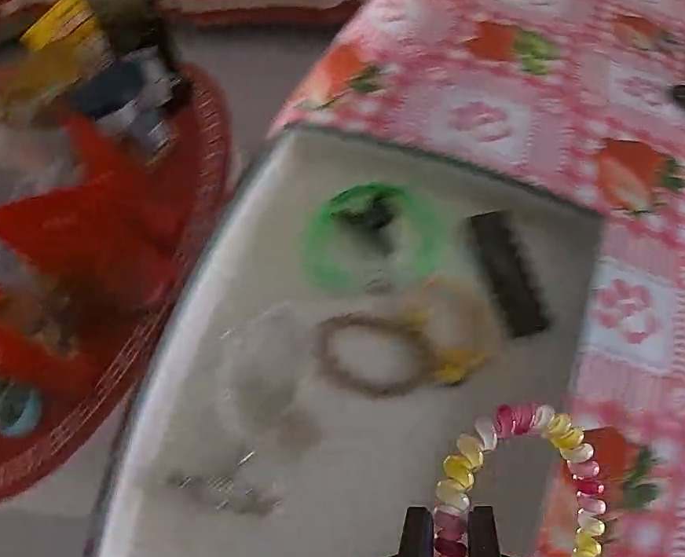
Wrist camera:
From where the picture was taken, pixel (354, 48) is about 38.4 centimeters away.
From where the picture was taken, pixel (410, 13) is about 42.5 centimeters away.
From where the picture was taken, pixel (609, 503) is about 21.7 centimeters away.
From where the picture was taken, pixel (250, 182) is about 29.3 centimeters away.
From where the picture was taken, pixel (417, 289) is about 27.8 centimeters away.
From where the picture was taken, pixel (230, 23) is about 125.9 centimeters away.
